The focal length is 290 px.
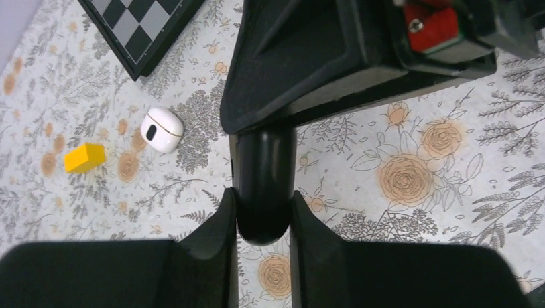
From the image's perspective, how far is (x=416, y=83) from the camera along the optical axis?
0.09 m

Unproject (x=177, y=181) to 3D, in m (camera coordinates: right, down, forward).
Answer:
(-0.110, 0.032, 0.335)

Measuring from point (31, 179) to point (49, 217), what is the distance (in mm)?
83

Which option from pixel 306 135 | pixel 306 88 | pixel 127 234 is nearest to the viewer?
pixel 306 88

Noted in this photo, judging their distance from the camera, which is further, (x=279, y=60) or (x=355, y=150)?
(x=355, y=150)

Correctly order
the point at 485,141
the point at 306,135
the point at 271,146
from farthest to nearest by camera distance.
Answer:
the point at 306,135, the point at 485,141, the point at 271,146

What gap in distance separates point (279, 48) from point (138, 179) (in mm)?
331

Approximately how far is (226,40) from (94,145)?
0.23 metres

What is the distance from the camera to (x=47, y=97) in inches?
18.34

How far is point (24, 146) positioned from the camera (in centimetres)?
48.5

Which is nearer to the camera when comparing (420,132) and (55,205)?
(420,132)

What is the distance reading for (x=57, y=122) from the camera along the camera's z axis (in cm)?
44.8

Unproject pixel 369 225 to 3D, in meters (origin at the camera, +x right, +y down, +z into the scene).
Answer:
(0.082, 0.061, 0.242)

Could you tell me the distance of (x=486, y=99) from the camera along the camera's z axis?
8.42 inches

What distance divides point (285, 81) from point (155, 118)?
0.910 feet

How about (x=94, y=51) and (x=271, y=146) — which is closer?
(x=271, y=146)

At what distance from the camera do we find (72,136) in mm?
428

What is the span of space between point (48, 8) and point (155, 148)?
0.38m

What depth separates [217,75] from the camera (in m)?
0.32

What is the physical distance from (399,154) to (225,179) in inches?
6.79

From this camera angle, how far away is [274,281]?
0.27m

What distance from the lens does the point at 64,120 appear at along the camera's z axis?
0.44 metres

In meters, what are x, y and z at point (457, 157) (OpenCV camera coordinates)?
(0.142, 0.002, 0.219)
